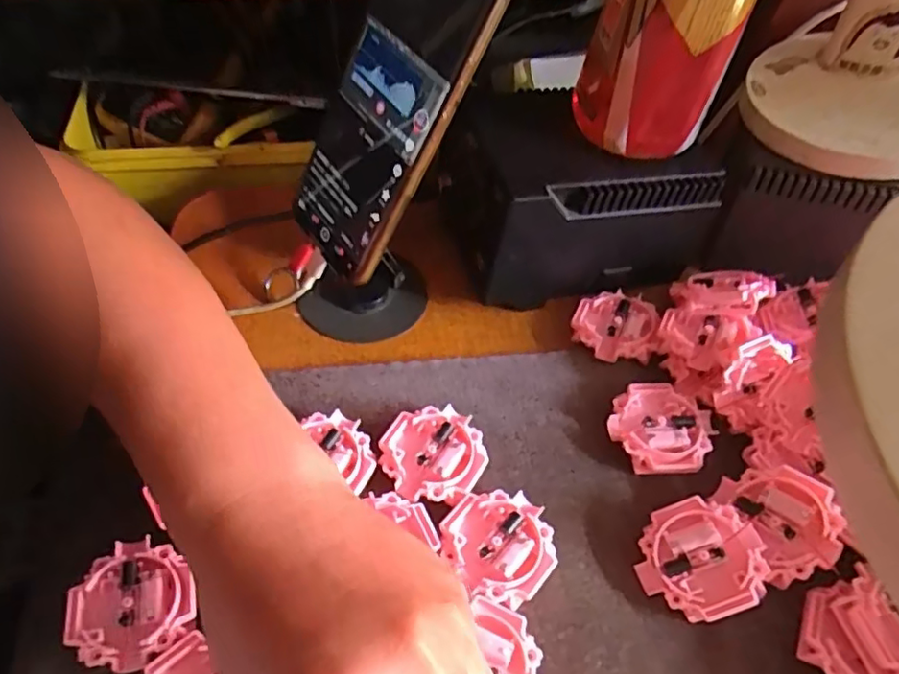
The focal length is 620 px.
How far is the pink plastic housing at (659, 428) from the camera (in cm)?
33.6
